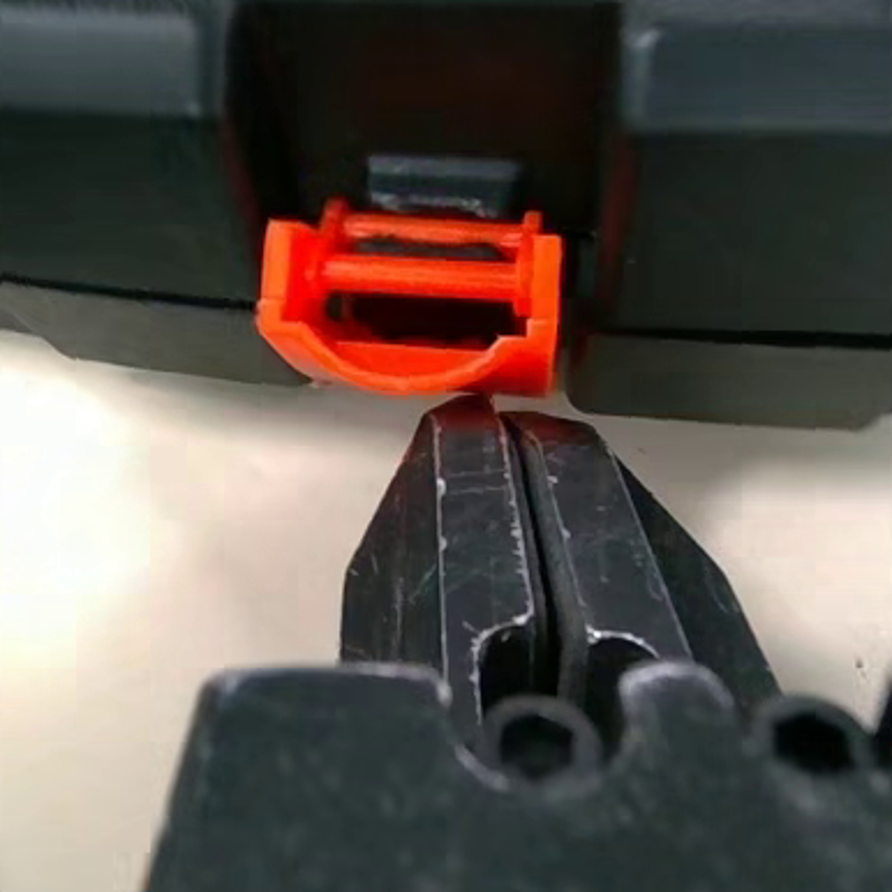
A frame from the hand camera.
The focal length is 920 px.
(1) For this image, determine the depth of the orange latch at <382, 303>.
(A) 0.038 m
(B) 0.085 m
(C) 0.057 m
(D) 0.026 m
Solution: B
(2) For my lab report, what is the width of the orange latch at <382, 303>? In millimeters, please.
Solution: 16 mm
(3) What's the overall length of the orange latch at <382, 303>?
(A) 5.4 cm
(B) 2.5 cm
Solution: B
